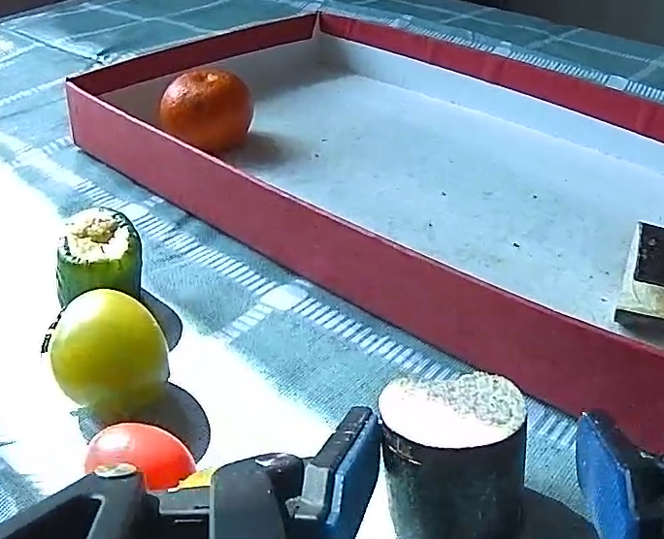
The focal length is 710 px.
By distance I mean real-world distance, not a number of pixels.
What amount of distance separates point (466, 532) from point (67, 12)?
23.87 inches

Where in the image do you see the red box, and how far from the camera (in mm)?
(389,270), 217 mm

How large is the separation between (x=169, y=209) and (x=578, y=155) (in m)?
0.197

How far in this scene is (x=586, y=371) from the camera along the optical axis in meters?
0.183

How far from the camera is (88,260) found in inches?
8.79

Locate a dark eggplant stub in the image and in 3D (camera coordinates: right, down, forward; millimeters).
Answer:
(454, 466), at (25, 41, 147)

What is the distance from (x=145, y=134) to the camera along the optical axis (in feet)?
0.941

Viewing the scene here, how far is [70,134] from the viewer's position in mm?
364

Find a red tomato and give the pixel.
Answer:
(139, 452)

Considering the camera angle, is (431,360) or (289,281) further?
(289,281)

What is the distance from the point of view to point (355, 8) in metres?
0.569

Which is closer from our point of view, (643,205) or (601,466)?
(601,466)

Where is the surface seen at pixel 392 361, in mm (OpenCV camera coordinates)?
(18, 28, 220)

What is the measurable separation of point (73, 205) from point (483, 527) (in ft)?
0.738

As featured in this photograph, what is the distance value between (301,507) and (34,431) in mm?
123

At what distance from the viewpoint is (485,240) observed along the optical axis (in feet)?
0.915

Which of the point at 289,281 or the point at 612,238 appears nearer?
the point at 289,281

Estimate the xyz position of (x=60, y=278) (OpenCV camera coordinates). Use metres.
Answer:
(-0.090, 0.003, 0.228)

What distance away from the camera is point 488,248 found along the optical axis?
27.3 centimetres

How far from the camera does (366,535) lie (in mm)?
167

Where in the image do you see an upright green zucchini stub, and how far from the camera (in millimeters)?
(98, 253), 227 millimeters
